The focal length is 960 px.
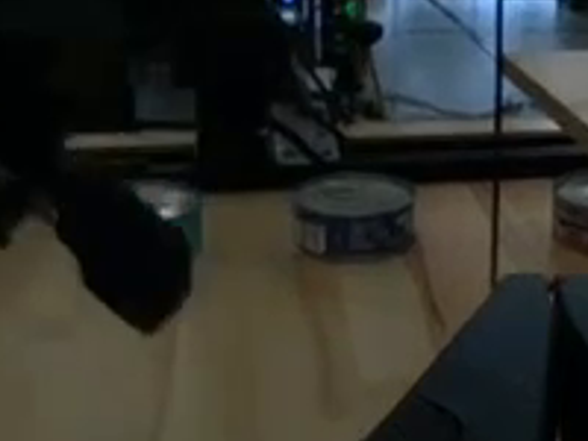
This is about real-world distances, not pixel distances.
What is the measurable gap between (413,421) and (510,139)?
2.496 ft

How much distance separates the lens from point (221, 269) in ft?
2.05

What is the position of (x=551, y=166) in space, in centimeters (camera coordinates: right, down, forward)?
(21.3, -4.4, 76.8)

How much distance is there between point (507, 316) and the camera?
9.1 centimetres

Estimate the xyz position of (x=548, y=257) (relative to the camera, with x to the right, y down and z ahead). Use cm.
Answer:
(16.6, 2.5, 61.0)

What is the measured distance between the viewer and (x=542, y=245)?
2.075 ft

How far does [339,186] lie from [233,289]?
118 millimetres

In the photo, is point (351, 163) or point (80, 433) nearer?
point (80, 433)

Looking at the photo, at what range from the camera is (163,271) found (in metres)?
0.32

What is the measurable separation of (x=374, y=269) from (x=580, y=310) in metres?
0.52

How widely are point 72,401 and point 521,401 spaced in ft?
1.42

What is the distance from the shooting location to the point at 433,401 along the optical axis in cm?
7.4

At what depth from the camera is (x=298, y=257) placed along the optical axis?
2.078 ft

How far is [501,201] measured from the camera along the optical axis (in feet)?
2.33

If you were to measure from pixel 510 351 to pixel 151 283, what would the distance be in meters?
0.25

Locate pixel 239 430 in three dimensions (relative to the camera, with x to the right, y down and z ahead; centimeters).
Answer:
(-2.2, 9.4, 44.9)

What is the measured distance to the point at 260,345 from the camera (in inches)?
20.61

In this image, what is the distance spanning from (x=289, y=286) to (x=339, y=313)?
0.05 meters

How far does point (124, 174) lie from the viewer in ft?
2.53
